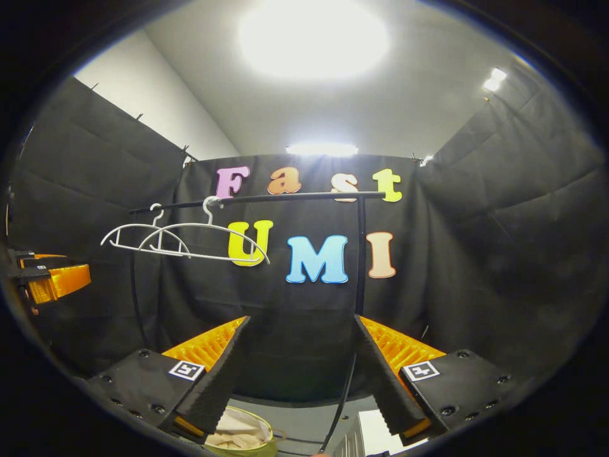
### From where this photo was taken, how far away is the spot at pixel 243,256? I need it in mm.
1112

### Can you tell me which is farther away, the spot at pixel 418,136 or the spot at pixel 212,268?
spot at pixel 418,136

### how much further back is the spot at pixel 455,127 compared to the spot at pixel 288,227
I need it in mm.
543

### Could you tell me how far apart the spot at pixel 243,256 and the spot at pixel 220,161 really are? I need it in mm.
873

